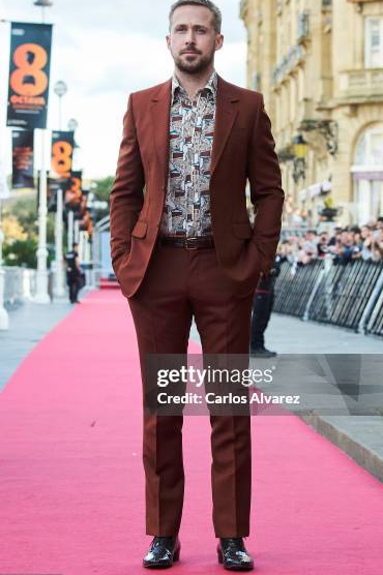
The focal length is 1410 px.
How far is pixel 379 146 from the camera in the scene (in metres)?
49.9

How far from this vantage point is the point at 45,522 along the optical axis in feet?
21.2

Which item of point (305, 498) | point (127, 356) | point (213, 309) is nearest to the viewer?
point (213, 309)

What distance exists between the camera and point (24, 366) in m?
16.5

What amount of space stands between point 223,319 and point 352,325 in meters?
19.2

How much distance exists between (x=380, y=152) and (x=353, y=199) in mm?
1989

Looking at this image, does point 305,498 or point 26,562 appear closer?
point 26,562

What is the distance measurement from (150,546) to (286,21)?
65.0m

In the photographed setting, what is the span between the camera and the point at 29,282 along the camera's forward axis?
50.0 metres

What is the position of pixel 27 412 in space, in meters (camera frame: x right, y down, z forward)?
(-1.32, 1.01, 11.36)

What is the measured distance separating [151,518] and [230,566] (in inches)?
14.0

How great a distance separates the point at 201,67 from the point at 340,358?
11248mm

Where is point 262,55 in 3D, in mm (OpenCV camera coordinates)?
(3927, -12871, 77919)

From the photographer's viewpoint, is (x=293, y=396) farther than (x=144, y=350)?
Yes

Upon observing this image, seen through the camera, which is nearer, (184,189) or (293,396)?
(184,189)

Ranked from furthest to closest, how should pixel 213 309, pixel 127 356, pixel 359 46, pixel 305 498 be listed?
pixel 359 46, pixel 127 356, pixel 305 498, pixel 213 309

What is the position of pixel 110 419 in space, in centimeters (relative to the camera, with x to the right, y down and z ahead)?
(-63, 102, 1088)

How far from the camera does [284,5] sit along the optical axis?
69.2m

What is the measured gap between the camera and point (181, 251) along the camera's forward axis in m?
5.44

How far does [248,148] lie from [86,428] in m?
5.05

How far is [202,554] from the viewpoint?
5796 millimetres

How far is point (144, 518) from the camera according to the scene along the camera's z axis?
663 centimetres

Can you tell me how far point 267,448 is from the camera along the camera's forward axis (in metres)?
9.15
